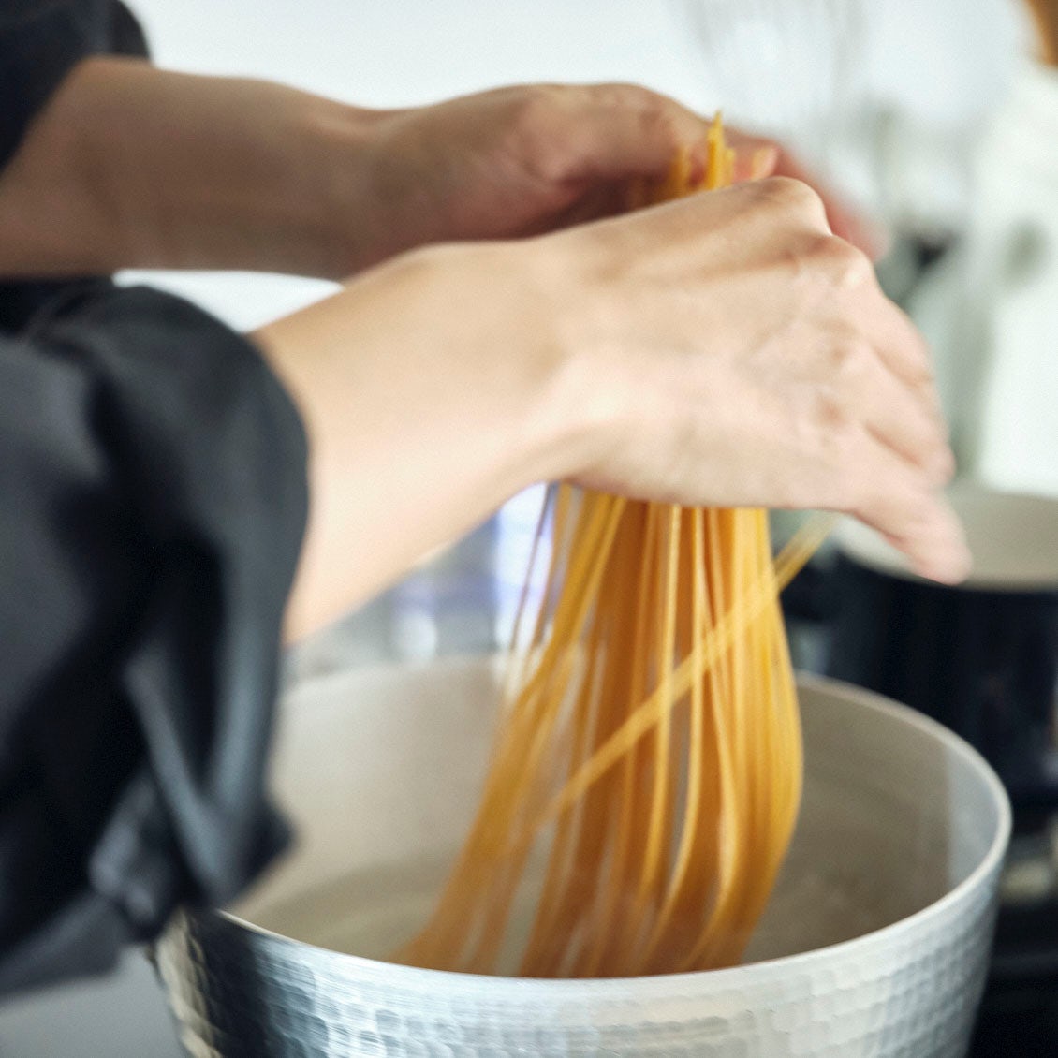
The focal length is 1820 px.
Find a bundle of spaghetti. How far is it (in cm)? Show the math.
Location: (632, 742)
Edges: (580, 971), (721, 133)
Size in pixels = √((721 − 580)² + (971 − 133)²) = 850 px
True size ≈ 22.0 cm
Depth = focal length × true size / size in pixels = 1820 × 22.0 / 850 = 47.1 cm
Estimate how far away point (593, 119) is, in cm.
48.5
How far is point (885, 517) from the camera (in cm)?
42.6
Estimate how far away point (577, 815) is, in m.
0.507
